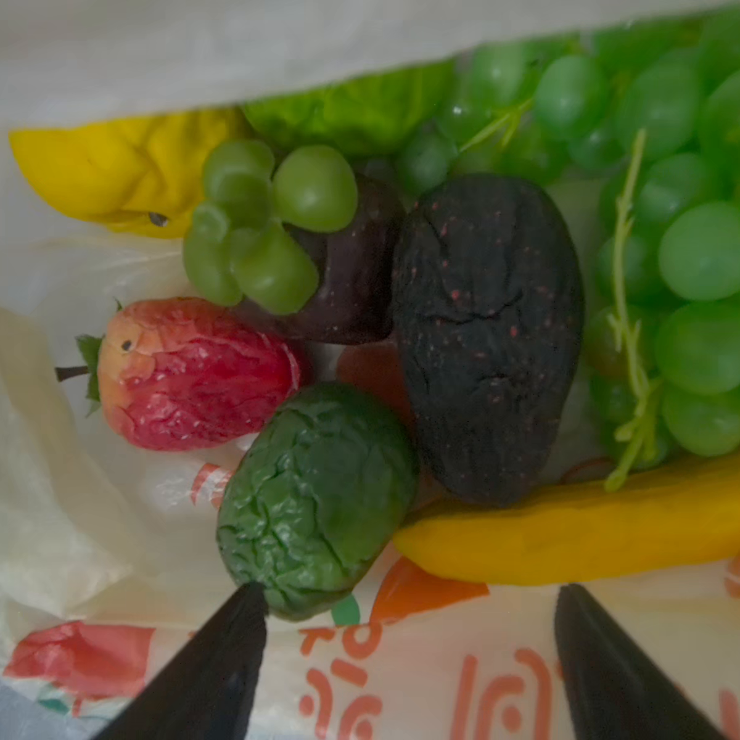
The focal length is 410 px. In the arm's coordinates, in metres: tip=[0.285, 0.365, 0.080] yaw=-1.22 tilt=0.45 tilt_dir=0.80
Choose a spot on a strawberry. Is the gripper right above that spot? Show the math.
Strawberry: pixel (193, 376)
Spot straight below the gripper: (441, 540)
Error right in the picture ~ -0.077 m
Error up in the picture ~ 0.046 m
Picture right, in the arm's axes = (cos(yaw), sin(yaw)) = (cos(-1.22), sin(-1.22)) = (0.344, -0.939)
Picture up, in the arm's axes = (-sin(yaw), cos(yaw)) = (0.939, 0.344)
Move = error right * picture right + error up * picture up = -0.077 * (0.344, -0.939) + 0.046 * (0.939, 0.344) = (0.017, 0.088) m
Target = tip + move = (0.285, 0.365) + (0.017, 0.088) = (0.302, 0.453) m
Length of the move = sqrt(0.017**2 + 0.088**2) = 0.090 m
Lined up (within 0.02 m)? 0.090 >= 0.02, so no
